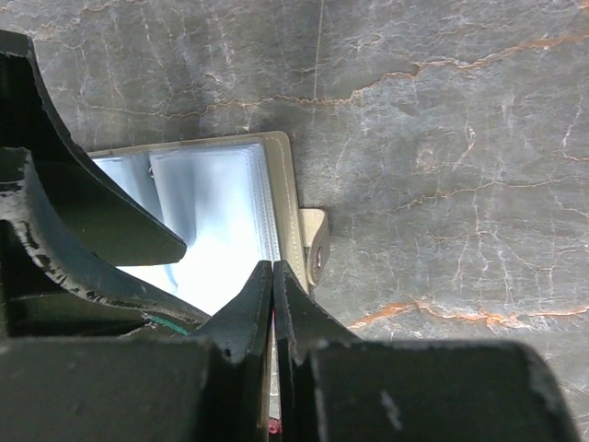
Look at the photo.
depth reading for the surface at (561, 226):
18.4 centimetres
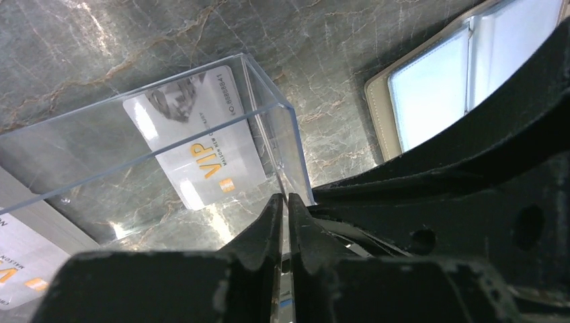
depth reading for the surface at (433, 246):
7.4 centimetres
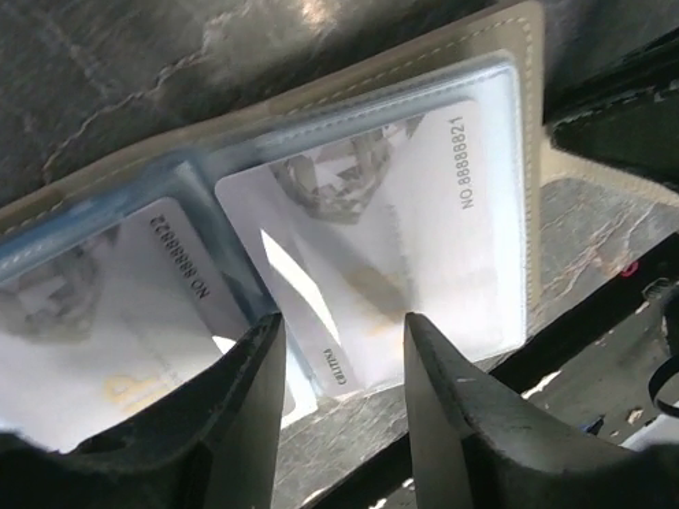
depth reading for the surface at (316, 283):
14.0 centimetres
